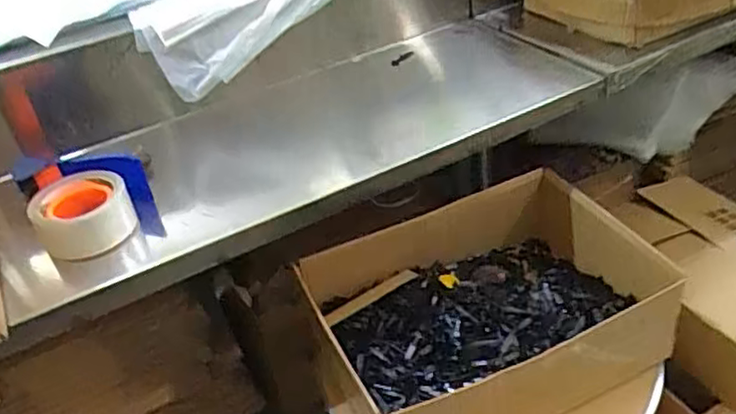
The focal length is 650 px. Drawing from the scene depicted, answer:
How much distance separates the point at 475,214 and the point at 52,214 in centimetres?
54.8

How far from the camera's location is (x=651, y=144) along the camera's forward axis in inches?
59.30

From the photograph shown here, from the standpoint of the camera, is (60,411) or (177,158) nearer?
(60,411)

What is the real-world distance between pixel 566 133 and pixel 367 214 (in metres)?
0.737

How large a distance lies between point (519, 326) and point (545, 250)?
0.202 m

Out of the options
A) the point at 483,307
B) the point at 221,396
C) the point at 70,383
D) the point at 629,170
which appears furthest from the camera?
the point at 629,170

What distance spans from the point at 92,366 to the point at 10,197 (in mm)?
280

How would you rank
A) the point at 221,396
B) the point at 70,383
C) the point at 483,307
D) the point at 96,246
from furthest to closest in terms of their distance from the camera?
the point at 221,396 → the point at 70,383 → the point at 483,307 → the point at 96,246

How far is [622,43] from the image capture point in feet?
3.377

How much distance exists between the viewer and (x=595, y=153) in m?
1.505

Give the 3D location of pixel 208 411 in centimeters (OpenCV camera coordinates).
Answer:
(-26.4, 33.7, 107.6)

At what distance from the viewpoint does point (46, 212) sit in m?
0.666

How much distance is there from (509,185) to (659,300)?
0.906 feet

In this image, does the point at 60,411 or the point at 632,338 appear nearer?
the point at 632,338

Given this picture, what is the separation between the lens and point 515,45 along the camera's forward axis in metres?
1.065

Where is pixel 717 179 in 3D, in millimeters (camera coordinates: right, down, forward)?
(886, -69, 1643)

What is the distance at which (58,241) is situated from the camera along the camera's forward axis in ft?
2.207

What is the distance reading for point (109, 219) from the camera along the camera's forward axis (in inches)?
26.75

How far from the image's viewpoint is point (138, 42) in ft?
2.698

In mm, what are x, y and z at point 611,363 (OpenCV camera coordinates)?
(286, 184, 762)

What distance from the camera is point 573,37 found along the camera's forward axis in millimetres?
1104

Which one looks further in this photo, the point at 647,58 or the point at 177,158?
the point at 177,158

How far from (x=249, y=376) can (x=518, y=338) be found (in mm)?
494
